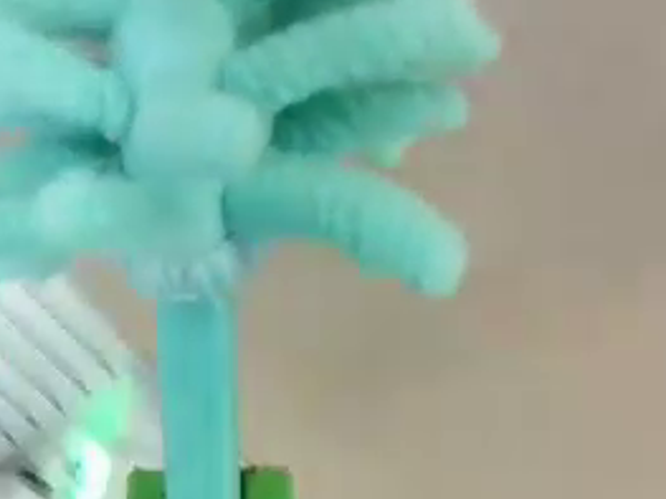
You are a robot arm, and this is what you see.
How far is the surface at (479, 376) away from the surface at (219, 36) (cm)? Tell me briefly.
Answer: Somewhere around 49.9 cm.
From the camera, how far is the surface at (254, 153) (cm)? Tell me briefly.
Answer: Depth: 9.2 cm.
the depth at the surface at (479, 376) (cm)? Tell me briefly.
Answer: 56.7 cm from the camera.
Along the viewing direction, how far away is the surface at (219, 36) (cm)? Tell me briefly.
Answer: Roughly 9.0 cm.
